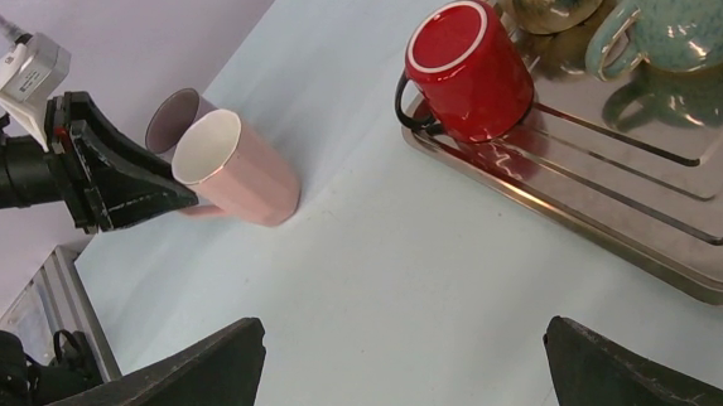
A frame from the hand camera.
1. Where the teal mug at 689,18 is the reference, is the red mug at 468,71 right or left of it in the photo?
left
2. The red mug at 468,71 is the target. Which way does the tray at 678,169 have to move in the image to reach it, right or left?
left
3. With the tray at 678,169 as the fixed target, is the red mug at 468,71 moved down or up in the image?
down
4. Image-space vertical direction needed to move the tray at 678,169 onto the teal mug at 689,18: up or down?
up
